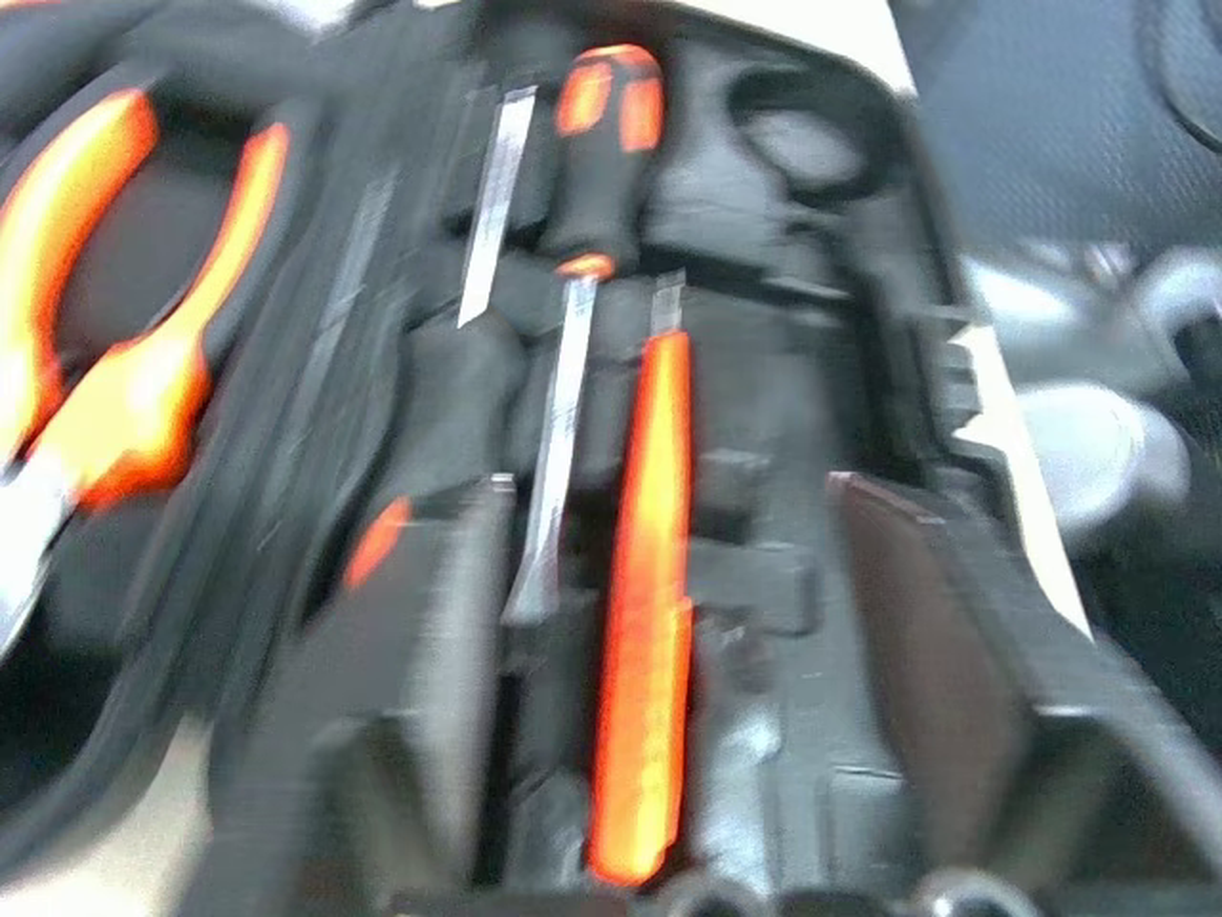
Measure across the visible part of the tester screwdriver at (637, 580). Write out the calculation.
True size ~ 1.3 cm
Edge pixels: (611, 579), (683, 584)
Apparent size = sqrt((683 - 611)**2 + (584 - 579)**2) = 72 px
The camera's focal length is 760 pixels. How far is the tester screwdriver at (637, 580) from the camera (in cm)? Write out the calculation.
Depth = focal length * true size / apparent size = 760 * 1.3 / 72 = 13.7 cm
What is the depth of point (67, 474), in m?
0.12
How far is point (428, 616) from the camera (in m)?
0.07
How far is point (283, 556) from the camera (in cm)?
11.7
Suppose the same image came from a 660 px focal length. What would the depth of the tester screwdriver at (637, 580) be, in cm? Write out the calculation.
Depth = focal length * true size / apparent size = 660 * 1.3 / 72 = 11.9 cm
